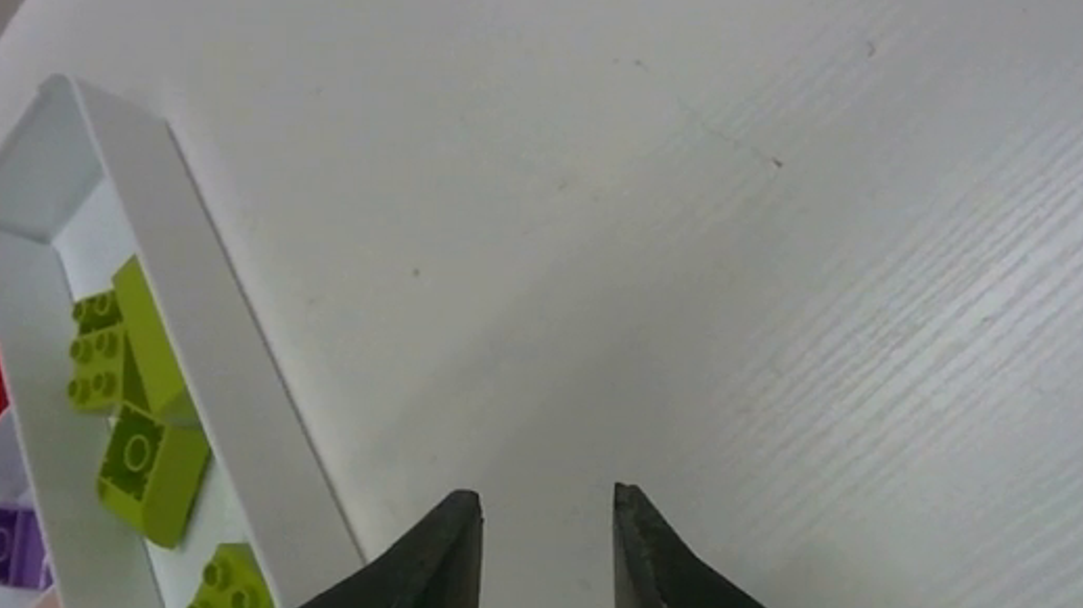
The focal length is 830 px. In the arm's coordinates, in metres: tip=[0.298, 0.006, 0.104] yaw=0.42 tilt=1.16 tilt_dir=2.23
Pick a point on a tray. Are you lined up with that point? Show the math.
Tray: pixel (247, 404)
Going straight down, the gripper lands at: (712, 530)
Error right in the picture ≈ -0.149 m
Error up in the picture ≈ 0.047 m
Picture right, in the arm's axes = (cos(yaw), sin(yaw)) = (cos(0.42), sin(0.42)) = (0.913, 0.408)
Picture up, in the arm's axes = (-sin(yaw), cos(yaw)) = (-0.408, 0.913)
Move = error right × picture right + error up × picture up = -0.149 × (0.913, 0.408) + 0.047 × (-0.408, 0.913) = (-0.155, -0.018) m
Target = tip + move = (0.298, 0.006) + (-0.155, -0.018) = (0.143, -0.012) m
Length of the move = √((-0.155)² + (-0.018)²) = 0.156 m
Lined up (within 0.02 m)? 0.156 ≥ 0.02, so no
